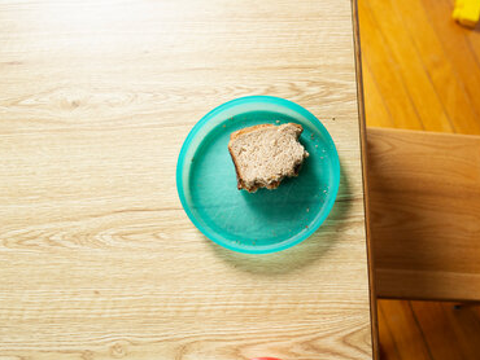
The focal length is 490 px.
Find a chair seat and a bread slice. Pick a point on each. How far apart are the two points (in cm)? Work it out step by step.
Chair seat: at (435, 215), depth ~ 72.3 cm
Bread slice: at (266, 154), depth ~ 52.1 cm
Offset in the image plane ~ 24.6 cm
Depth offset = 72.3 - 52.1 = 20.2 cm
Total distance = sqrt(offset in the image plane**2 + depth offset**2) = sqrt(24.6**2 + 20.2**2) = 31.8 cm
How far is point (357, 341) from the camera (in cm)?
53.0
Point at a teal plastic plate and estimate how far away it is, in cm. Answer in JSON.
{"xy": [262, 205], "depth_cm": 55.4}
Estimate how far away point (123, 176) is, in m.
0.563
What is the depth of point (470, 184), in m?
0.734
